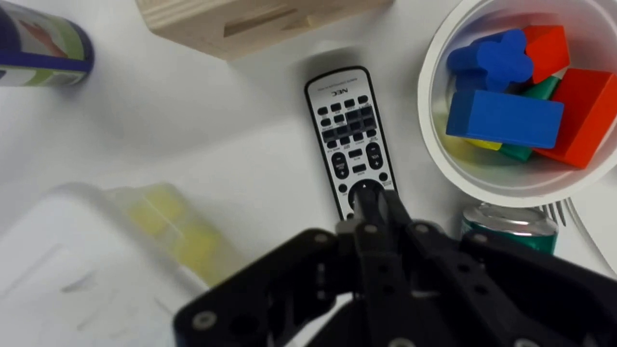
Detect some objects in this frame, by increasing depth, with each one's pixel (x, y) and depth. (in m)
- blue block: [477, 114]; 0.225 m
- red block: [589, 98]; 0.233 m
- blue block: [516, 38]; 0.236 m
- blue block: [500, 61]; 0.237 m
- red block: [547, 47]; 0.245 m
- green block: [544, 90]; 0.253 m
- green metal can: [532, 228]; 0.254 m
- blue block: [472, 80]; 0.255 m
- yellow block: [494, 146]; 0.261 m
- green block: [521, 153]; 0.263 m
- white plastic container: [492, 177]; 0.268 m
- silver fork: [549, 209]; 0.299 m

